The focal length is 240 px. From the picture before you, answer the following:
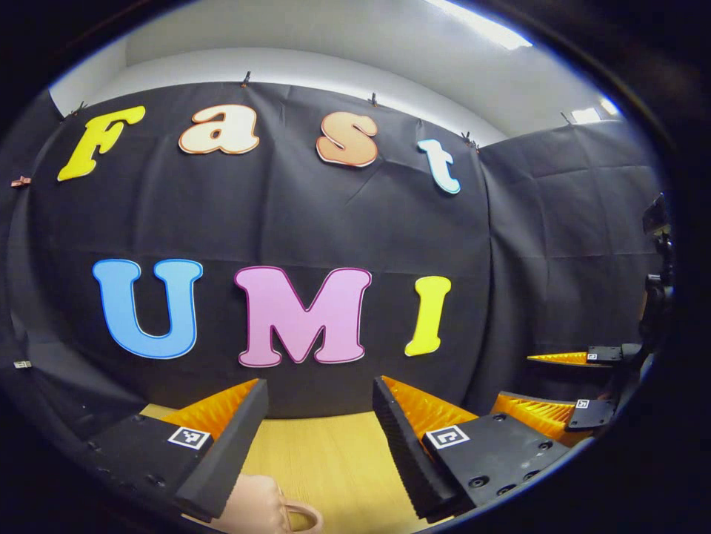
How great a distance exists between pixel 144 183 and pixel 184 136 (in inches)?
7.59

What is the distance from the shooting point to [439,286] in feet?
2.39

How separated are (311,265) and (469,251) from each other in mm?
550

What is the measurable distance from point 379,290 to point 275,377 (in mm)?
407

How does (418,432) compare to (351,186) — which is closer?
(418,432)

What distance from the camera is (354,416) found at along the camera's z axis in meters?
0.68

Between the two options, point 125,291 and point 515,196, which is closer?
point 125,291

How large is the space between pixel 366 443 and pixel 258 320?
1.733ft

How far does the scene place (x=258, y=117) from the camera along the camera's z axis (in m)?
0.52

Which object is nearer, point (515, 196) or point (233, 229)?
point (233, 229)

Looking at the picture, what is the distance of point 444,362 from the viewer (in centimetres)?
72.8

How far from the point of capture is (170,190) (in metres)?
0.45

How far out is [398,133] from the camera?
0.71 meters

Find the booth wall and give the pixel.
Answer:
(291, 223)

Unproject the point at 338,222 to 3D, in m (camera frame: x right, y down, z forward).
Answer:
(-0.044, -0.132, 0.613)

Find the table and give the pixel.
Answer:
[321, 452]

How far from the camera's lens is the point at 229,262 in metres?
0.51

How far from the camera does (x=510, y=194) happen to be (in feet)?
2.36

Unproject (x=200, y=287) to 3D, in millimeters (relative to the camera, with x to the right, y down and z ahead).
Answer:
(-372, 56, 481)
